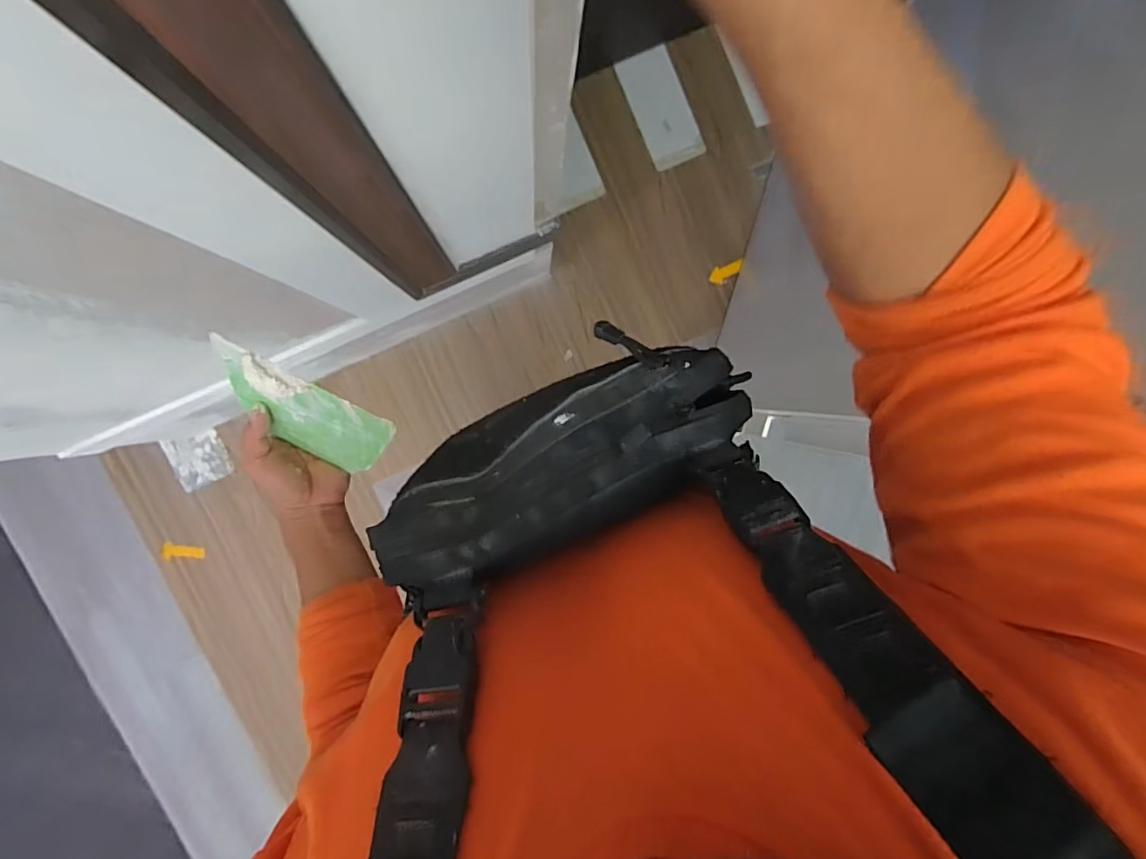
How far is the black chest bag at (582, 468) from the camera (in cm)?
30.9
